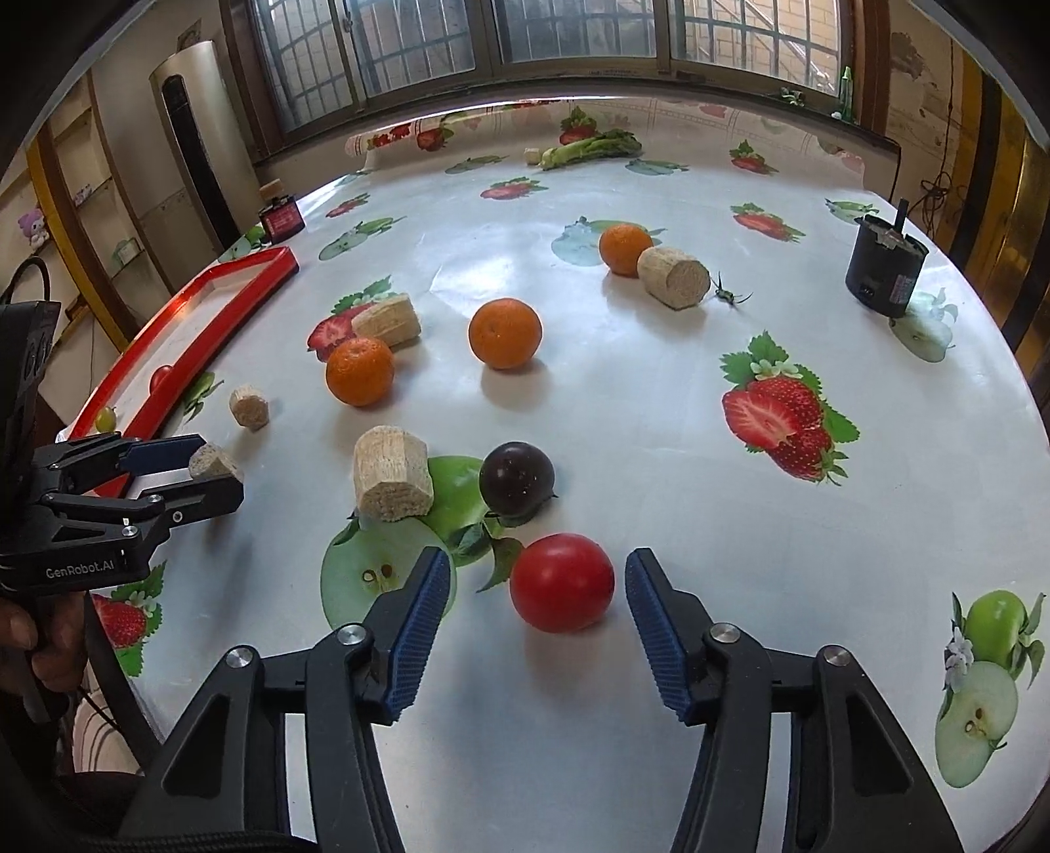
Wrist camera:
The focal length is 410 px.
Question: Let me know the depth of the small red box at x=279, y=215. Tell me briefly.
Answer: The small red box at x=279, y=215 appears at a camera distance of 40.2 centimeters.

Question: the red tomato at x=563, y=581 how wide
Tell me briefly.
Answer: Side to side, the width of the red tomato at x=563, y=581 is about 3.1 centimeters.

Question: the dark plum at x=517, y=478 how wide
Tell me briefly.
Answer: To fit around the dark plum at x=517, y=478, the fingers should spread 2.8 centimeters.

